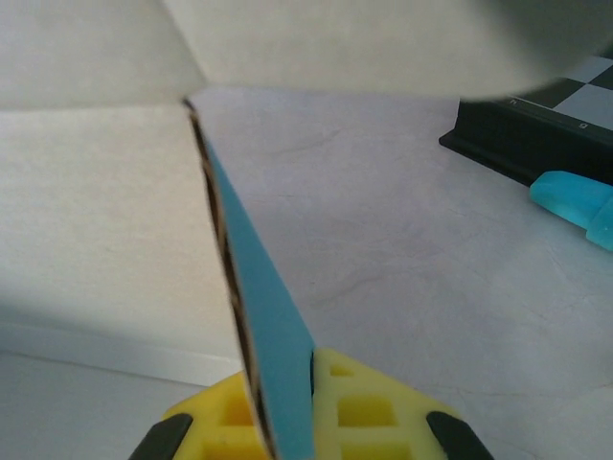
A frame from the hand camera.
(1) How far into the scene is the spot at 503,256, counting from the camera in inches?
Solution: The distance from the camera to the spot at 503,256 comes out to 7.8 inches.
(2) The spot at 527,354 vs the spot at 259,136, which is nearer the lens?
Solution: From the camera's viewpoint, the closer of the spot at 527,354 and the spot at 259,136 is the spot at 527,354.
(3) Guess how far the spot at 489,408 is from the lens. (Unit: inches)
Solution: From the look of it, the spot at 489,408 is 5.9 inches from the camera.
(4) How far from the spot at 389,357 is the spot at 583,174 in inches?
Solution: The spot at 583,174 and the spot at 389,357 are 5.8 inches apart.
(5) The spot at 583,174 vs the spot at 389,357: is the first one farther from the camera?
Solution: yes
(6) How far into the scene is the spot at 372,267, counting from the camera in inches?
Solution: The spot at 372,267 appears at a camera distance of 8.0 inches.
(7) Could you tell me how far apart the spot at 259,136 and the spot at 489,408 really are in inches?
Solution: Straight-line distance, the spot at 259,136 to the spot at 489,408: 9.5 inches.
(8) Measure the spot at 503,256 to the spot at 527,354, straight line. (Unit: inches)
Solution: Taking depth into account, the spot at 503,256 and the spot at 527,354 are 2.2 inches apart.
